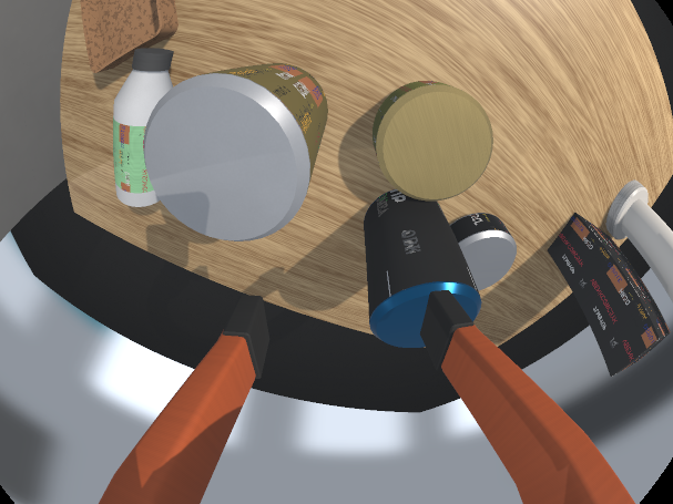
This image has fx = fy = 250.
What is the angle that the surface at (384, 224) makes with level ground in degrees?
90
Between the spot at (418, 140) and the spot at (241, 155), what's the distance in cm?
11.3
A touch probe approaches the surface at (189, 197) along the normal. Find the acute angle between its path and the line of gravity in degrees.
0
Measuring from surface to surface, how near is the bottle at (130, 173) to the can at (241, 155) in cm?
4.0
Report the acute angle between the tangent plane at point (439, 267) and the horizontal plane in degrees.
90
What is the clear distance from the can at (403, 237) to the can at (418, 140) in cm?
0.4
